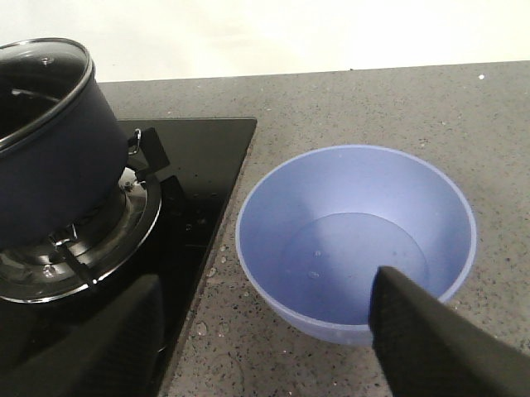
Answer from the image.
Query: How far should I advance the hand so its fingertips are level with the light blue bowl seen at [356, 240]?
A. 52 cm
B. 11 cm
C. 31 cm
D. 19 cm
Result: D.
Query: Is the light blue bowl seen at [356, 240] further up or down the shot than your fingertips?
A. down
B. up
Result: B.
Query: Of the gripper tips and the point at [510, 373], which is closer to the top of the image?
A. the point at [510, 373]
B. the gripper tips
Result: B.
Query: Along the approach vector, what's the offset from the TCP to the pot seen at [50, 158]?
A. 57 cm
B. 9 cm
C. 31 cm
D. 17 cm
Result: D.
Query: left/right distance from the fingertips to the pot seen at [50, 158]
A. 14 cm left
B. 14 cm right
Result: A.
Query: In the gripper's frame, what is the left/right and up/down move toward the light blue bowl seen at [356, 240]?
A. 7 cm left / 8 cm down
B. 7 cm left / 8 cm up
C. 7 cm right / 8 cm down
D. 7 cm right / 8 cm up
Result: C.
